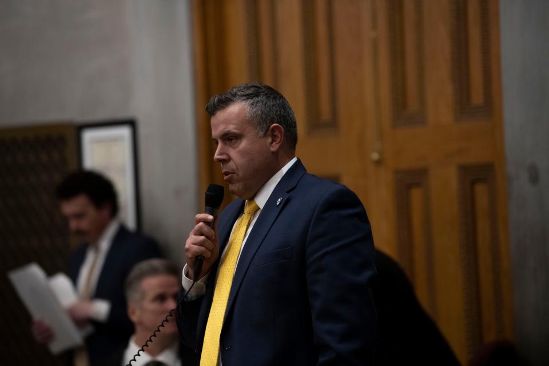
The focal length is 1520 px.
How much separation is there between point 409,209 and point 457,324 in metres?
0.71

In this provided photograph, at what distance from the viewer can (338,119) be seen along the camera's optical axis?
8.56 metres

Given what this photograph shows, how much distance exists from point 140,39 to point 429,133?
91.9 inches

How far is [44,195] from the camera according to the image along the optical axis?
10.0m

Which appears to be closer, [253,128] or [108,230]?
[253,128]

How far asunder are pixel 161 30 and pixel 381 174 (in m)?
1.92

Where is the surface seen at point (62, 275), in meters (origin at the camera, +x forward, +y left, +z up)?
(8.52, 1.19, -0.52)

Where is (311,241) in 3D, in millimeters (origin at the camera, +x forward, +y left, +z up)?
(3990, -99, -154)

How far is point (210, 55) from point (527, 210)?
2759 millimetres

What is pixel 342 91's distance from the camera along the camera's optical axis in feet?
28.0

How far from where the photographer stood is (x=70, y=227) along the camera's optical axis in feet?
29.7

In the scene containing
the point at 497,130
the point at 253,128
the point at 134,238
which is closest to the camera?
the point at 253,128

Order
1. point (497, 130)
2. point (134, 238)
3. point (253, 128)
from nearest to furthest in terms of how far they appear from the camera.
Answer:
point (253, 128) < point (497, 130) < point (134, 238)

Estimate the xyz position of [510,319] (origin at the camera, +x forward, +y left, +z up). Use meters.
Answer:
(7.44, -1.16, -0.67)

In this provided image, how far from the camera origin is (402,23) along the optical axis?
8117 millimetres

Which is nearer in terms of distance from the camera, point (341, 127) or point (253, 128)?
point (253, 128)

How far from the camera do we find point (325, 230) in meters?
4.00

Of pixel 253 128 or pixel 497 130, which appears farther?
pixel 497 130

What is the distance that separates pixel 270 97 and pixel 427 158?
372 cm

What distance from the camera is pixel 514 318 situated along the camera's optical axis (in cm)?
722

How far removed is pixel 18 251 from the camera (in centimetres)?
1006

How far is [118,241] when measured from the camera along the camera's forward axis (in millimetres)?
8719

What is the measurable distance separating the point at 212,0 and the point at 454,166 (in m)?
2.21
